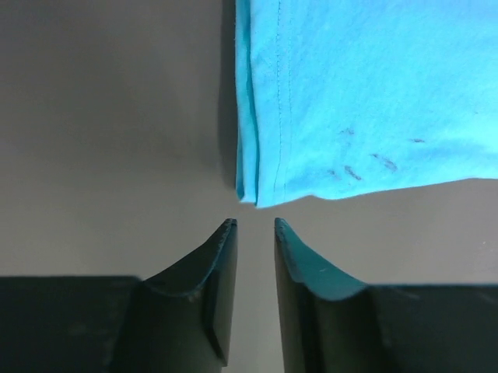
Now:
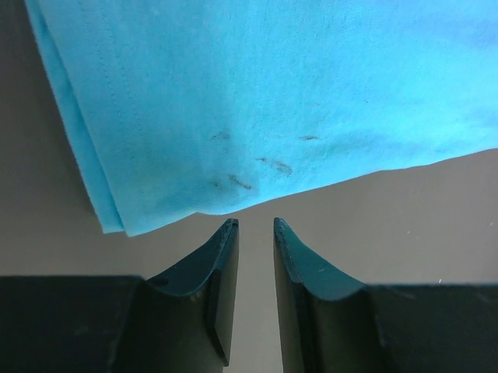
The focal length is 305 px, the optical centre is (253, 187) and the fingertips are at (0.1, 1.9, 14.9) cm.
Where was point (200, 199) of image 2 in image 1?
[318, 183]
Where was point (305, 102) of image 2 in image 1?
[420, 109]
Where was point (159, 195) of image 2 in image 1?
[288, 176]
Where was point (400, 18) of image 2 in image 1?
out of view
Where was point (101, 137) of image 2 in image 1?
[263, 125]
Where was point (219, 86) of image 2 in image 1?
[355, 90]
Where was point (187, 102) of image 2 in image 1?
[329, 101]
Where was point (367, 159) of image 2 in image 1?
[465, 166]
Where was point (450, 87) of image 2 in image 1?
out of view
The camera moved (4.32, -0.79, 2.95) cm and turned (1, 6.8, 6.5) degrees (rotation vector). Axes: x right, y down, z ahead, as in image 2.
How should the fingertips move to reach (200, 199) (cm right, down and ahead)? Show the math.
Match in image 1: (318, 183)
Lens distortion: small
With the camera's turn undone = (318, 183) rotated by (-1, -6.8, -6.5) degrees = (280, 183)
Disparity in x = 280 - 200 = 80 px
Pixels from centre = 280 - 253 = 27 px
Depth = (focal length · move right - pixels from centre · move ahead) / disparity = (305 · 4.32 - 27 · 2.95) / 80 = (1317.6 - 79.65) / 80 = 1237.95 / 80 = 15.5 cm
Right of the camera = (x - centre x) · depth / focal length = (200 - 253) · 15.5 / 305 = -2.7 cm
Down from the camera = (y - centre y) · depth / focal length = (199 - 187) · 15.5 / 305 = 0.6 cm
Offset = (right, down, depth) - fingertips = (-2.7, 0.6, 15.5) - (0.1, 1.9, 14.9) = (-2.8, -1.3, 0.6) cm
Between the fingers? maybe
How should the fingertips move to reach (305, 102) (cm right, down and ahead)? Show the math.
Match in image 1: (420, 109)
Lens distortion: small
With the camera's turn undone = (420, 109) rotated by (-1, -6.8, -6.5) degrees = (366, 103)
Disparity in x = 366 - 305 = 61 px
Pixels from centre = 366 - 253 = 113 px
Depth = (focal length · move right - pixels from centre · move ahead) / disparity = (305 · 4.32 - 113 · 2.95) / 61 = (1317.6 - 333.35) / 61 = 984.25 / 61 = 16.1 cm
Right of the camera = (x - centre x) · depth / focal length = (305 - 253) · 16.1 / 305 = 2.7 cm
Down from the camera = (y - centre y) · depth / focal length = (102 - 187) · 16.1 / 305 = -4.5 cm
Offset = (right, down, depth) - fingertips = (2.7, -4.5, 16.1) - (0.1, 1.9, 14.9) = (2.6, -6.4, 1.2) cm
Between the fingers? no
